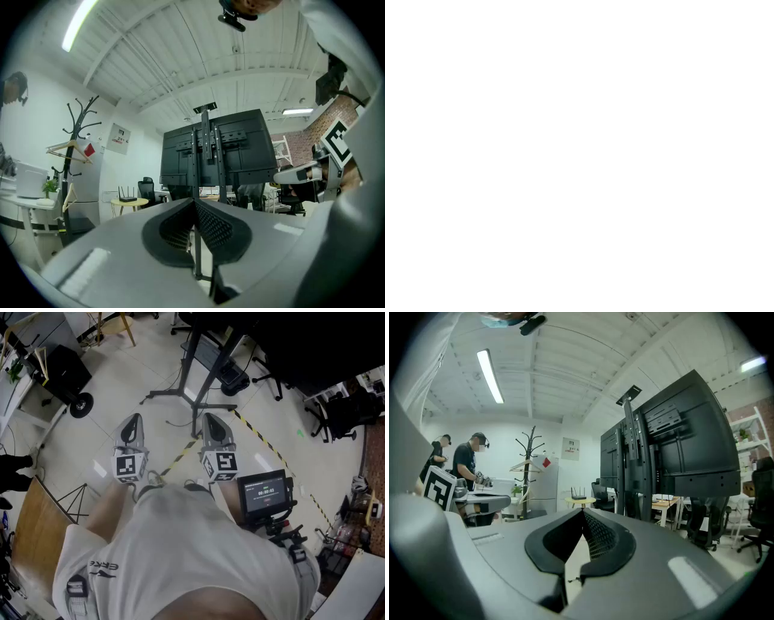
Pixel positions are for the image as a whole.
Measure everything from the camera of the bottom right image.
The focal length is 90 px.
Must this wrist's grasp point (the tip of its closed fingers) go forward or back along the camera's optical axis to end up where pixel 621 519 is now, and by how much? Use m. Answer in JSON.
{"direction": "back", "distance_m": 0.031}

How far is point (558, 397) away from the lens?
5.957 ft

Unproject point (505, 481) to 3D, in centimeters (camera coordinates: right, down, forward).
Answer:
(-104.5, 22.8, 100.2)

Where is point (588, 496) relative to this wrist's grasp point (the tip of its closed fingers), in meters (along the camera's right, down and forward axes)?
(0.167, 0.788, 2.253)

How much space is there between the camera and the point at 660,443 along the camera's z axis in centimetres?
44.5

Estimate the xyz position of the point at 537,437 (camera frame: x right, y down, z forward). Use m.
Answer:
(-1.177, -0.702, 2.201)

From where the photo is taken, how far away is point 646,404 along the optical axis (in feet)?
1.796

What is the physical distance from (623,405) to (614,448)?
379 millimetres

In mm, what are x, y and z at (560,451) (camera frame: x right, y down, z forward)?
(-547, -336, 2231)

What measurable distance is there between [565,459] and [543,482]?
0.846 m

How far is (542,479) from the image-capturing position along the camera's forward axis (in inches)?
63.58

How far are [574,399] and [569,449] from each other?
50.38 inches

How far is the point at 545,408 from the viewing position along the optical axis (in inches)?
85.52

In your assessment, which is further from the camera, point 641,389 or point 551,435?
point 551,435

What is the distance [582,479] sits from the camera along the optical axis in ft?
7.705

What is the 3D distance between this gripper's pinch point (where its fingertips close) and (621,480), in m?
0.562

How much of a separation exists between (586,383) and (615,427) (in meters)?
1.375

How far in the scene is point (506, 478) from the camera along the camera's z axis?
1793mm

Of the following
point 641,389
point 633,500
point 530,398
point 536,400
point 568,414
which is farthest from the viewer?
point 568,414

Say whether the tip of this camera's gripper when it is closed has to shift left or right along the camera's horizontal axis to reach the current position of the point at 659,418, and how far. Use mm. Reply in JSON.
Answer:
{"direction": "right", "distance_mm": 431}

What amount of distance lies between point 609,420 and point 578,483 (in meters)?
2.132

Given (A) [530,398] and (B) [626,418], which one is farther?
(A) [530,398]

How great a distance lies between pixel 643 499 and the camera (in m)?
0.402

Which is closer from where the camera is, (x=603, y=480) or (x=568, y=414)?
(x=603, y=480)

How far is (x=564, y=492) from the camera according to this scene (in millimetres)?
2120

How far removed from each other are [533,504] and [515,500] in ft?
1.807

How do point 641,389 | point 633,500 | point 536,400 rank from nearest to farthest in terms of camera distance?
point 641,389
point 633,500
point 536,400
